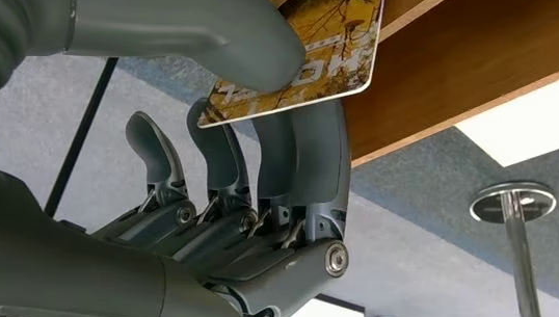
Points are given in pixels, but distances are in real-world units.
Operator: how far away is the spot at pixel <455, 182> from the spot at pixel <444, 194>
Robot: 0.3ft
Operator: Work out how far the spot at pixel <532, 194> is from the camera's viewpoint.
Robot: 5.4ft
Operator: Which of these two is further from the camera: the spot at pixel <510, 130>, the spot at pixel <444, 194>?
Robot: the spot at pixel <444, 194>
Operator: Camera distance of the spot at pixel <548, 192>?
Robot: 5.3ft
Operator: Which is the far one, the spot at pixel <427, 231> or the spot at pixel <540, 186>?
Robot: the spot at pixel <427, 231>
